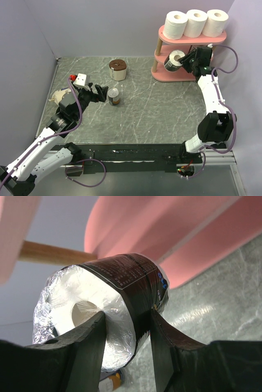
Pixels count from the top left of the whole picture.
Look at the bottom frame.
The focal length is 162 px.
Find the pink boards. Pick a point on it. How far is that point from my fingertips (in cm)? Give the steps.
Where the fingertips would meet: at (128, 313), depth ≈ 14.9 cm
Pink boards: at (164, 233), depth ≈ 20.7 cm
Forward = object depth − fingertip depth = 20.7 − 14.9 = 5.8 cm
Right of the fingertips ≈ 4.4 cm
Down from the fingertips ≈ -9.6 cm
Distance = √(forward² + right² + down²) = √(5.8² + 4.4² + (-9.6)²) = 12.0 cm
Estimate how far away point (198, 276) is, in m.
0.370
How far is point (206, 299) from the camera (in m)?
0.359
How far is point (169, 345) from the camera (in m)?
0.068
